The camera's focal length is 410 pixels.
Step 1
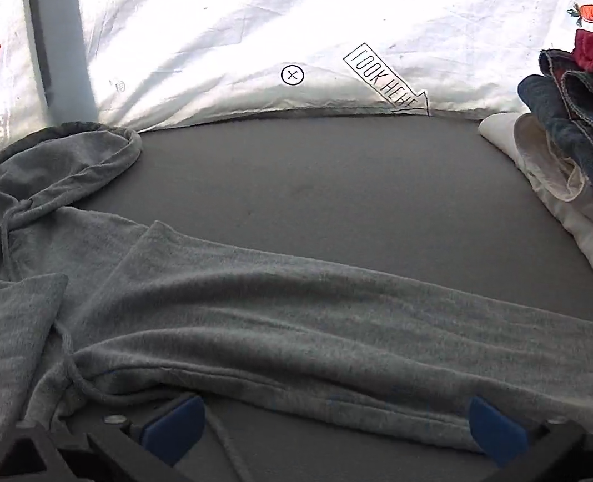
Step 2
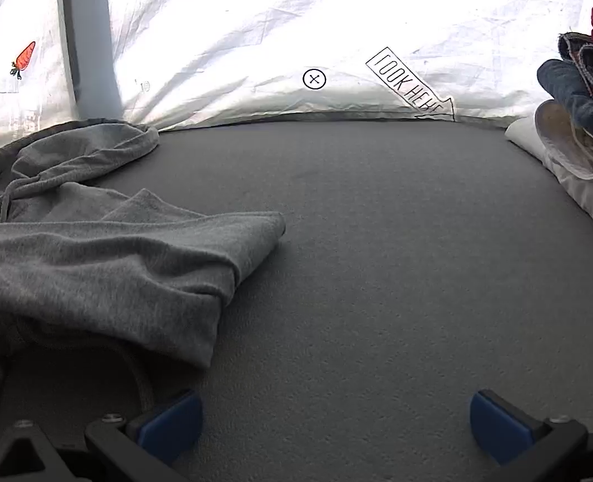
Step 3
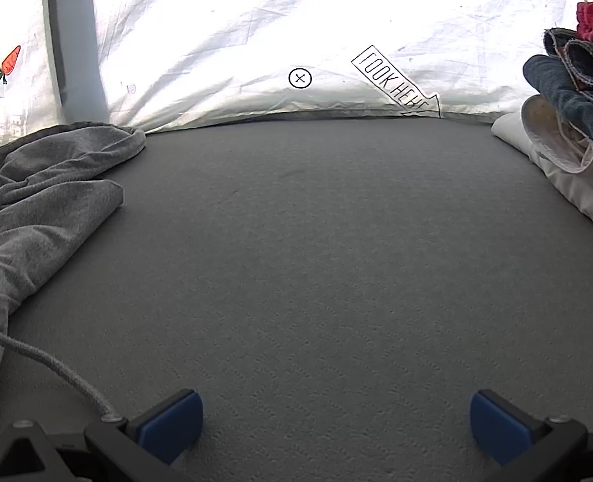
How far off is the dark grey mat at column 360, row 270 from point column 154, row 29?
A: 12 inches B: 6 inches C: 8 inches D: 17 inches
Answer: D
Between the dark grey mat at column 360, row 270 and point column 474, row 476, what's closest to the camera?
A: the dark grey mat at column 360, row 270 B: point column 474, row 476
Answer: B
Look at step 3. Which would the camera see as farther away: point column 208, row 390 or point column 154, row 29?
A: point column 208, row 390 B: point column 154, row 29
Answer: B
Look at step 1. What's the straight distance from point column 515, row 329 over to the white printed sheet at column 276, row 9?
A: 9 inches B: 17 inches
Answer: B
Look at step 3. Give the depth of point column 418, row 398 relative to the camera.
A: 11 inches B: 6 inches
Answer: B
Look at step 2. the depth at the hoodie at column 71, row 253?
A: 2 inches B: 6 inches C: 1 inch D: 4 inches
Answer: B
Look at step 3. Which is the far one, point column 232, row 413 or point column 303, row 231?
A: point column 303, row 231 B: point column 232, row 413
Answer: A
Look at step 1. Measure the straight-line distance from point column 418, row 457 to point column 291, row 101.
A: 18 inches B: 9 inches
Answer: A
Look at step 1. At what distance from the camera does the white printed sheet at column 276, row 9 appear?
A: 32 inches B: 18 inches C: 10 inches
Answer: B
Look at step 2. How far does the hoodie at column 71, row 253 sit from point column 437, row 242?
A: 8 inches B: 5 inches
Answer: A
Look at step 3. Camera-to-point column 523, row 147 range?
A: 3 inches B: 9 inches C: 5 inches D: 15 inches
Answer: D
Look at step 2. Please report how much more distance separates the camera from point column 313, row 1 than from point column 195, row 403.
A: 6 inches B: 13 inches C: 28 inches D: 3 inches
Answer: B
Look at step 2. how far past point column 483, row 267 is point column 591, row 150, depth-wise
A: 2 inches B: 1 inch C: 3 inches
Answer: C
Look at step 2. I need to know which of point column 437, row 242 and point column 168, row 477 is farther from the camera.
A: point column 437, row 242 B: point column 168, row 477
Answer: A
